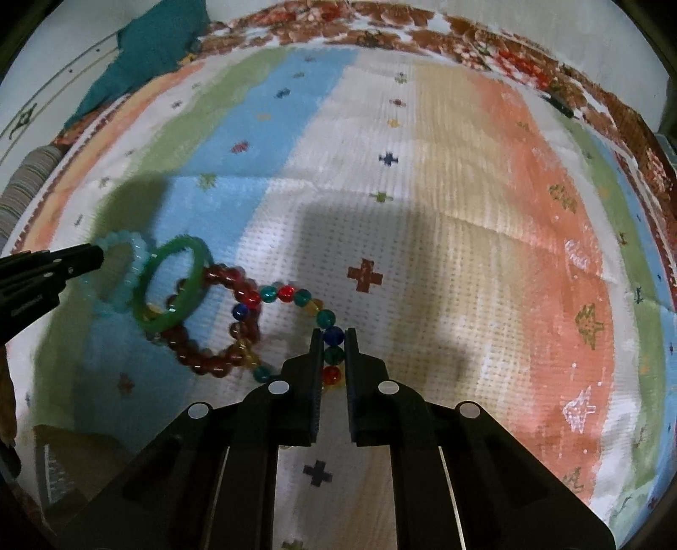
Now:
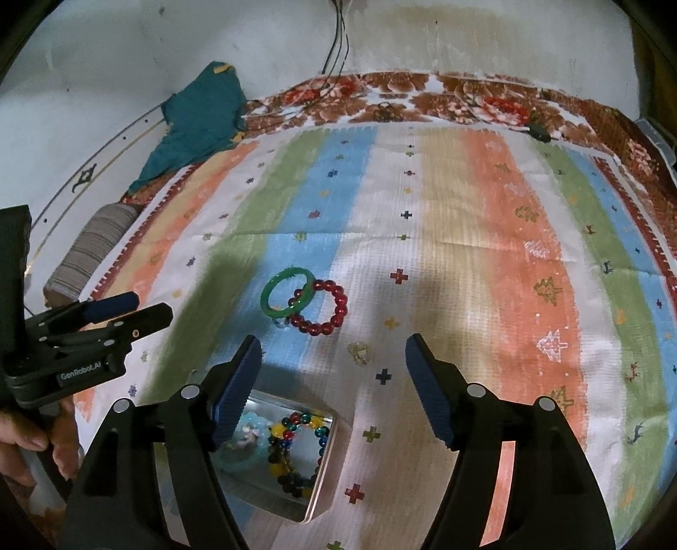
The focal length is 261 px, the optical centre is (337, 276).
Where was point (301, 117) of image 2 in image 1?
[265, 38]
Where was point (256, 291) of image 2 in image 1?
[132, 272]
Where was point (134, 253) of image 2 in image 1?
[44, 207]
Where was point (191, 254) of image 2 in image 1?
[81, 209]
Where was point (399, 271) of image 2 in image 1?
[366, 265]
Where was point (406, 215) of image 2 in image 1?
[389, 159]
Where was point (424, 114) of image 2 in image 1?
[423, 48]
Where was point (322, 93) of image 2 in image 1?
[298, 17]
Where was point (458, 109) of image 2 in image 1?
[466, 53]
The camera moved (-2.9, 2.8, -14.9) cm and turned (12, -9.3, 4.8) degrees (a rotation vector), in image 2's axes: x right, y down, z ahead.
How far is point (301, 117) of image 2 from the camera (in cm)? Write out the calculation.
Match in image 1: (265, 38)
Lens distortion: too large to triangulate
Depth by eye ≈ 69.6 cm
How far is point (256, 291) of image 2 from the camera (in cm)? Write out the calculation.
Match in image 1: (132, 272)
Lens distortion: too large to triangulate
Depth by eye ≈ 33.1 cm
